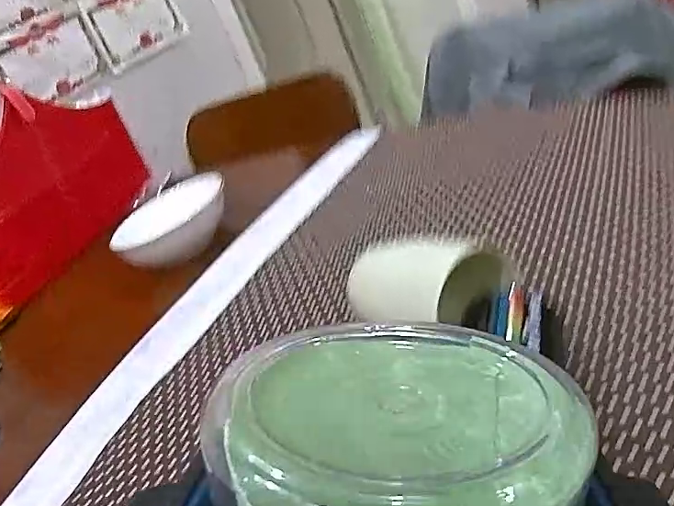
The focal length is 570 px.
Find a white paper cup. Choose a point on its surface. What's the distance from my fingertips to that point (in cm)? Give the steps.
Where the fingertips would meet: pixel (400, 442), depth: about 12.9 cm
White paper cup: pixel (420, 280), depth: about 33.8 cm
Forward = object depth - fingertip depth = 33.8 - 12.9 = 20.9 cm
Right of the fingertips: about 1.4 cm
Down from the fingertips: about -3.9 cm
Distance = sqrt(forward^2 + right^2 + down^2) = sqrt(20.9^2 + 1.4^2 + (-3.9)^2) = 21.3 cm
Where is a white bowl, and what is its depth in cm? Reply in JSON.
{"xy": [170, 230], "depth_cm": 64.5}
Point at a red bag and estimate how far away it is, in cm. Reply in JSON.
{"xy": [62, 173], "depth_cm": 85.9}
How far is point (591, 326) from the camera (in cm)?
36.0
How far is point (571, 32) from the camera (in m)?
0.850
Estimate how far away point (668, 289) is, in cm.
36.1
